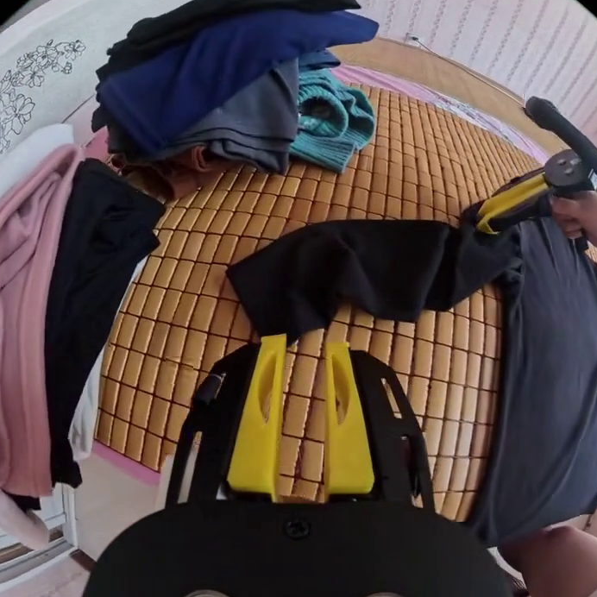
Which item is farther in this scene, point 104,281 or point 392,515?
point 104,281

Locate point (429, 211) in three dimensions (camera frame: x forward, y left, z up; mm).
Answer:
(289, -171, 121)

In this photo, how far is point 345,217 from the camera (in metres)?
0.279

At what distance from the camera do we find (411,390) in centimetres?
20.5

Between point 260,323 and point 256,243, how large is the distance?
0.092m

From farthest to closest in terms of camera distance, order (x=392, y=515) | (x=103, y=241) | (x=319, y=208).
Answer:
(x=319, y=208) > (x=103, y=241) > (x=392, y=515)

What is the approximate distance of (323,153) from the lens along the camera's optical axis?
299mm

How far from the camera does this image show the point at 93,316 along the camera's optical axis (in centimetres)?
14.7

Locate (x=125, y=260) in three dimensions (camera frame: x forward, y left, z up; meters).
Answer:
(0.164, 0.135, 0.034)

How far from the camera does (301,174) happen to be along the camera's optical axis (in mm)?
307

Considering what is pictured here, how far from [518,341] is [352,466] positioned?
1.000 ft

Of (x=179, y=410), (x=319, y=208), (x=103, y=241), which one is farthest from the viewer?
(x=319, y=208)

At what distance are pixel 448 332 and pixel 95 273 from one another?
323mm

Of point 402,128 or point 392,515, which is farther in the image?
point 402,128

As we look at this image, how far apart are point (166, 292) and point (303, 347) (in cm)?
15.9

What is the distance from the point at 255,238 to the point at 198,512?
255mm

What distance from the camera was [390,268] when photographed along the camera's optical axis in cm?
24.7

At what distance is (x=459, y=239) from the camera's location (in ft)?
0.872

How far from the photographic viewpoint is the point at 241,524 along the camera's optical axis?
0.038 meters

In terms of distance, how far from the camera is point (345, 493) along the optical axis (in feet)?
0.167

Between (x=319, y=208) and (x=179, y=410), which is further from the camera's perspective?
(x=319, y=208)

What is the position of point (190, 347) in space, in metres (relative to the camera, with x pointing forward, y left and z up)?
(0.223, 0.107, -0.045)

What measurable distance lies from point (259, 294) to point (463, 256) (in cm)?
24.1
